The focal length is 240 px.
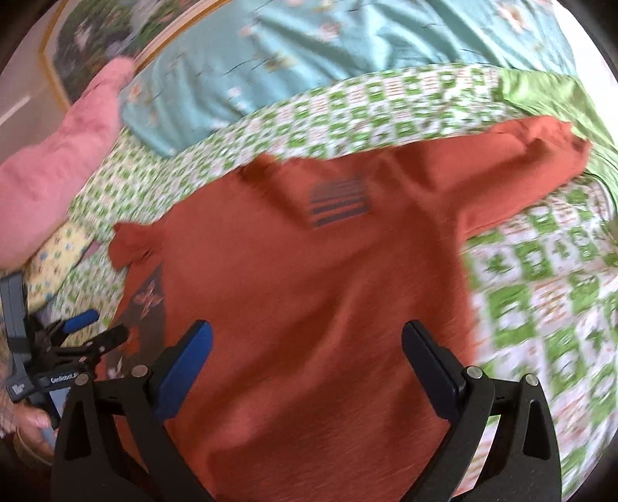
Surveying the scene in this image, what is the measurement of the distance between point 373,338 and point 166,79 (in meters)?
0.743

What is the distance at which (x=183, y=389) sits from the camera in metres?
0.072

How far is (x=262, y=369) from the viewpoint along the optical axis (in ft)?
0.601

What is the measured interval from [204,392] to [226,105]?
2.052 ft

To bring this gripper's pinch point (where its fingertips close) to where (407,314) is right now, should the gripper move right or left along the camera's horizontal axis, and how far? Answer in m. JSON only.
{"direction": "right", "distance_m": 0.072}

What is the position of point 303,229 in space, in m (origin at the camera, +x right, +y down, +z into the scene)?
(-0.005, -0.029, 0.271)

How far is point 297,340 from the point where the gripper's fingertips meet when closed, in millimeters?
70

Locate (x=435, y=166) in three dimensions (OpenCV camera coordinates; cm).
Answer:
(15.0, -10.4, 23.5)

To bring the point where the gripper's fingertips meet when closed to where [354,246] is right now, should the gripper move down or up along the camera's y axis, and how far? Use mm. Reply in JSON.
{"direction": "up", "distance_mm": 44}

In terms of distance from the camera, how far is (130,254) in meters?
0.369

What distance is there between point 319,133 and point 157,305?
1.303ft

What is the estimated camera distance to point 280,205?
1.018 ft

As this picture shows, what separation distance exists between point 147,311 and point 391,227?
33.6 centimetres

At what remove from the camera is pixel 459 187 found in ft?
0.699

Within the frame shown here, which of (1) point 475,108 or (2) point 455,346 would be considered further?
(1) point 475,108

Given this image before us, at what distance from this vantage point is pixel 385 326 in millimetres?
162

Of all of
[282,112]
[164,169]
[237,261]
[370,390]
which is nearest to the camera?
[370,390]

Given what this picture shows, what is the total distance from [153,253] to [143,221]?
0.790ft

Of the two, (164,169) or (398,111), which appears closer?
(398,111)

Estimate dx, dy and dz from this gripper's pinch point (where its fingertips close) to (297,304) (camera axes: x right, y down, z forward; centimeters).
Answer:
(-0.9, 0.9, 8.5)

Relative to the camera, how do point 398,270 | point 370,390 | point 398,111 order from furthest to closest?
point 398,111 > point 398,270 > point 370,390

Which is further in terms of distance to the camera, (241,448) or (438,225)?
(438,225)

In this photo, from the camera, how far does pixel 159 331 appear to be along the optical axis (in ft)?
0.814

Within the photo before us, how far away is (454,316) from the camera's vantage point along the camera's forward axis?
0.137 m

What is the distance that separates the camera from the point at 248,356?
0.647ft

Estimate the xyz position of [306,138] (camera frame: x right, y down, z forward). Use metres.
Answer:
(0.000, -0.217, 0.407)

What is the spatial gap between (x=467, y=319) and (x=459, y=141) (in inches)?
8.79
